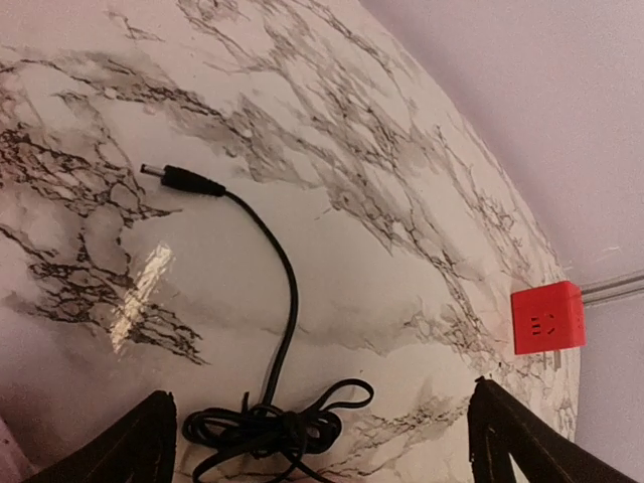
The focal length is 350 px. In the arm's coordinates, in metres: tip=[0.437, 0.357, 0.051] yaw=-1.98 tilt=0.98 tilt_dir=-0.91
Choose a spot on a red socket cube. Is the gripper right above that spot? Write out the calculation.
Red socket cube: at (546, 312)
Going straight down, the gripper lands at: (258, 403)
Offset right in the picture ≈ 0.251 m
Offset up in the picture ≈ 0.042 m
Picture right, in the arm's axes = (cos(yaw), sin(yaw)) = (cos(-1.98), sin(-1.98)) = (-0.398, -0.917)
Picture up, in the arm's axes = (-sin(yaw), cos(yaw)) = (0.917, -0.398)
Move = offset right · picture right + offset up · picture up = 0.251 · (-0.398, -0.917) + 0.042 · (0.917, -0.398) = (-0.061, -0.247) m
Target = tip + move = (0.437, 0.357) + (-0.061, -0.247) = (0.376, 0.110) m
Distance to move = √((-0.061)² + (-0.247)²) = 0.254 m
Lined up (within 0.02 m)? 0.254 ≥ 0.02, so no
